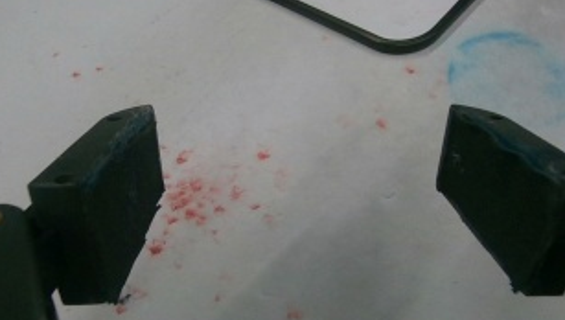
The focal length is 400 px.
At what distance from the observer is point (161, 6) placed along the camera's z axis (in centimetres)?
21.2

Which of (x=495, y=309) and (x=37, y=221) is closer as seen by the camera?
(x=37, y=221)

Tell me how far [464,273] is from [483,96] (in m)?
0.068

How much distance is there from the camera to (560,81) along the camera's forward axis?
0.482 feet

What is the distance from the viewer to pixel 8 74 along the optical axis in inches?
8.05

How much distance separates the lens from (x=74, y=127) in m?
0.176

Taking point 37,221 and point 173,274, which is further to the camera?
point 173,274

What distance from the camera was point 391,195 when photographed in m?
0.135

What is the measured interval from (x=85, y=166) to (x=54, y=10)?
0.654ft

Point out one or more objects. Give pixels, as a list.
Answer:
- blue smudged ring [518,74]

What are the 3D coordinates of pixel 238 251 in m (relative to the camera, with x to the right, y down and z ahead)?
(-0.015, 0.030, 0.134)

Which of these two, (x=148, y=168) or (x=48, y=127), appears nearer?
(x=148, y=168)

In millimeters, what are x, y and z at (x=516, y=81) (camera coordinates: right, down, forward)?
(88, -29, 150)

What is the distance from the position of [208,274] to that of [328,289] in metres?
0.039

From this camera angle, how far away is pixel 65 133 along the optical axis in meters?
0.175

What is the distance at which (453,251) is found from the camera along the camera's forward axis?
0.122 m

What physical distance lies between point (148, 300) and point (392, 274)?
0.257 feet

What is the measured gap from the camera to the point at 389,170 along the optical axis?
0.140 meters
